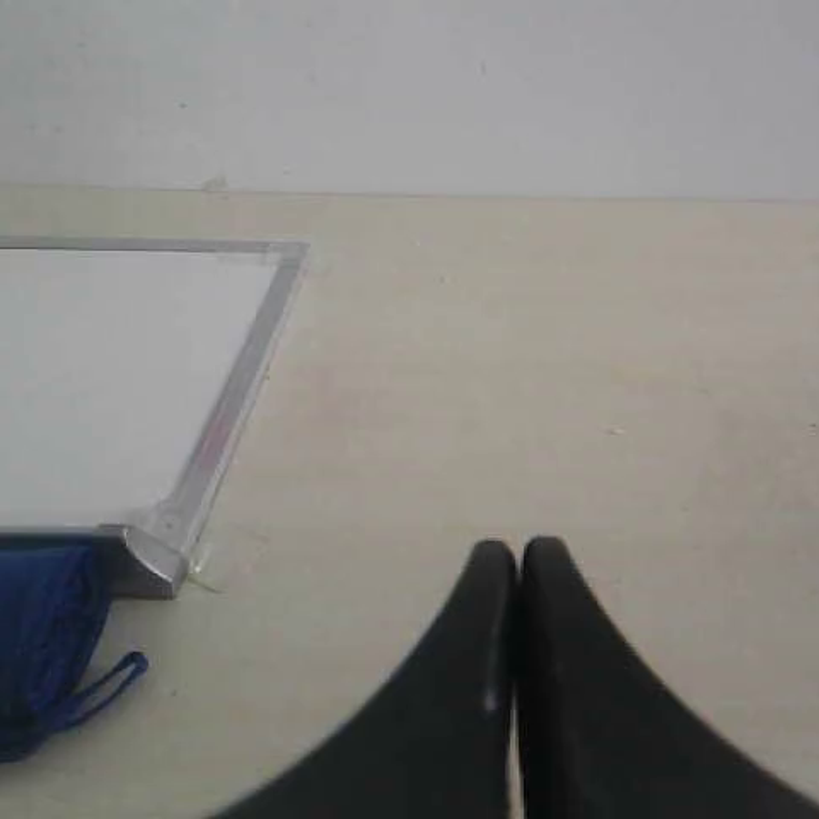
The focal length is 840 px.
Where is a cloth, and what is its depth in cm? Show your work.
Location: (34, 656)
Endpoints: (66, 538), (66, 731)
Span in the image = 731 - 538 = 193 px
Real span ≈ 6.9 cm
Depth = focal length × real span / span in the image = 840 × 6.9 / 193 = 30.0 cm
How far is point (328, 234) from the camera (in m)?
0.608
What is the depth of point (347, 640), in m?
0.319
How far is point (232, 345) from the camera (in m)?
0.483
